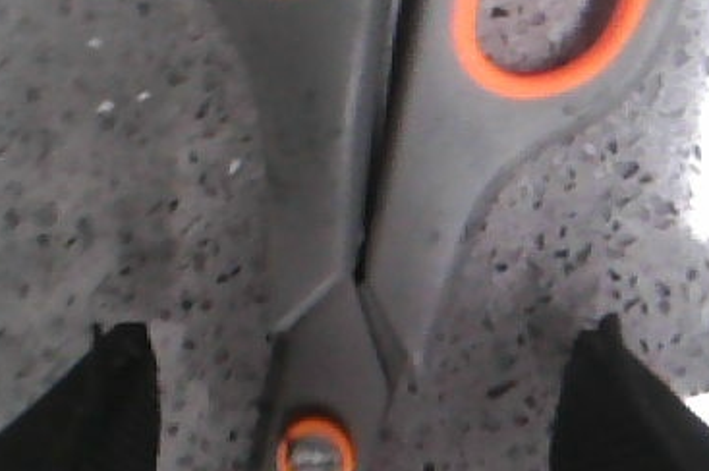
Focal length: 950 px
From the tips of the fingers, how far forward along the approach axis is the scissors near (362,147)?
0.016 m
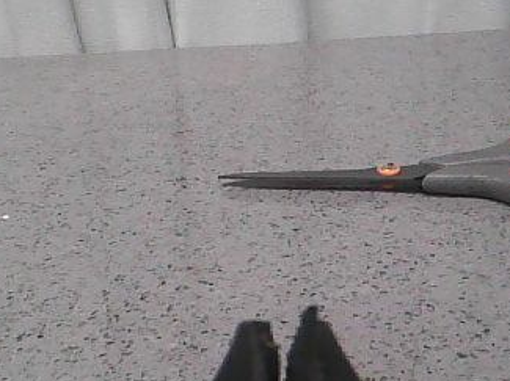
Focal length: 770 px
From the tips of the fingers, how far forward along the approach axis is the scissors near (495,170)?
0.228 m
